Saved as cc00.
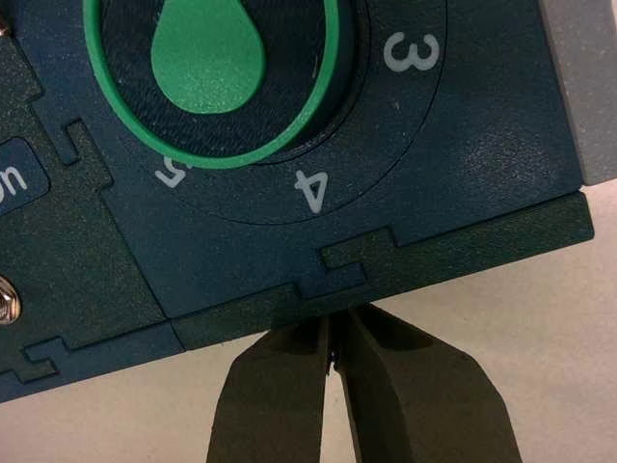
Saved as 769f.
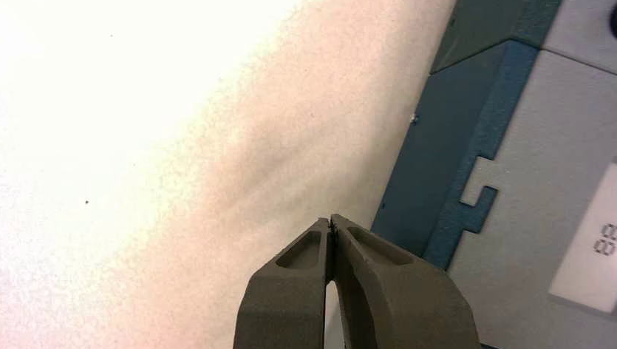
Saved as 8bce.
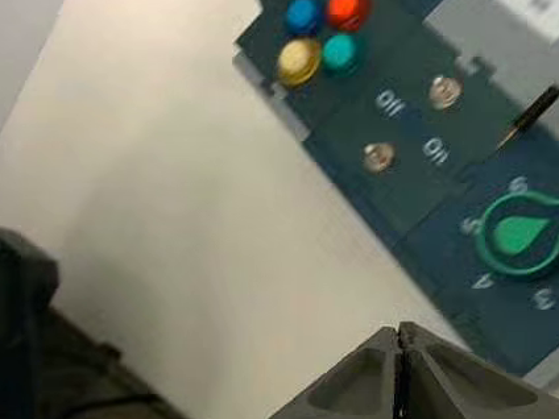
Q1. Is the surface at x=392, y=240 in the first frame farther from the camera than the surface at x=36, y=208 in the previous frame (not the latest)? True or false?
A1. False

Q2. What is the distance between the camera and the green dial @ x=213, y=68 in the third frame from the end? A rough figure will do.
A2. About 69 mm

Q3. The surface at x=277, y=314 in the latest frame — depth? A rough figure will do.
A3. About 452 mm

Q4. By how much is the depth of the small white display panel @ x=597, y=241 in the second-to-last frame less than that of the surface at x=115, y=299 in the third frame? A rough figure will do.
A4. 440 mm

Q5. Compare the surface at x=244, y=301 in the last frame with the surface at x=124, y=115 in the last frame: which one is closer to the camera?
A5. The surface at x=244, y=301 in the last frame

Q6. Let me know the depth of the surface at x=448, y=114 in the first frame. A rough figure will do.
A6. About 81 mm

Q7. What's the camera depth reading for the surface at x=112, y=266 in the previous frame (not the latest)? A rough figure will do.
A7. About 203 mm

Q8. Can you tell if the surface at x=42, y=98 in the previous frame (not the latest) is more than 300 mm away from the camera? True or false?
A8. False

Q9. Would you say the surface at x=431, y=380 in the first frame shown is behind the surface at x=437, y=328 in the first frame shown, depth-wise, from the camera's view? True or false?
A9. False

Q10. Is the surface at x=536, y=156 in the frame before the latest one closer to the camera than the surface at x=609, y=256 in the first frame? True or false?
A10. True

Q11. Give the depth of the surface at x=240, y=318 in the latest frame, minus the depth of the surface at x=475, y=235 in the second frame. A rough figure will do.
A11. 363 mm

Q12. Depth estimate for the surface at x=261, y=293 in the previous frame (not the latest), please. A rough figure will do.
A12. About 75 mm

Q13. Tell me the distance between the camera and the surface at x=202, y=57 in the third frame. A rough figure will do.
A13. About 590 mm

